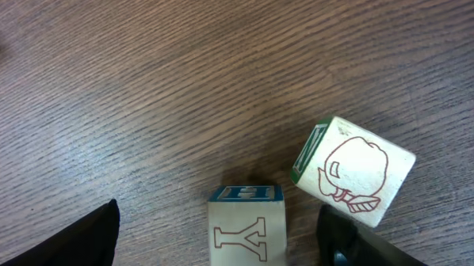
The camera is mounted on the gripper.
pixel of the red drawing: [353, 171]
